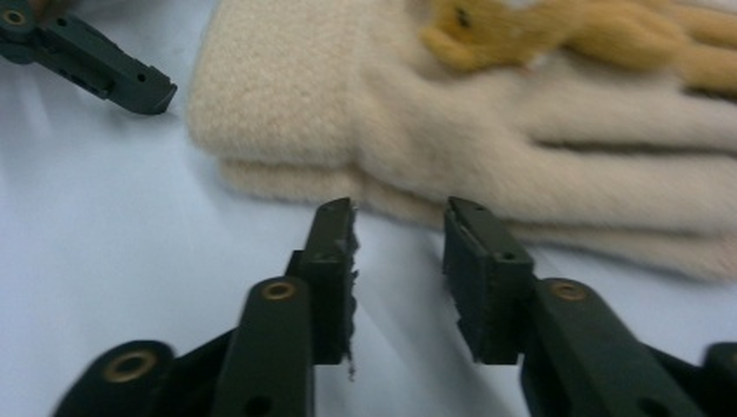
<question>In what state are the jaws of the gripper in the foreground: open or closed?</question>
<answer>Open</answer>
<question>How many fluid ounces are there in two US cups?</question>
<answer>16 US fluid ounces</answer>
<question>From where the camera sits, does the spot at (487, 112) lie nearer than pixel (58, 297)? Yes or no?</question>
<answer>yes</answer>
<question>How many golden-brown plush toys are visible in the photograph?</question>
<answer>One</answer>
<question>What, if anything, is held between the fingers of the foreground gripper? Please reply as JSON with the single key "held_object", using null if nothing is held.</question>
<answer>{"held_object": null}</answer>
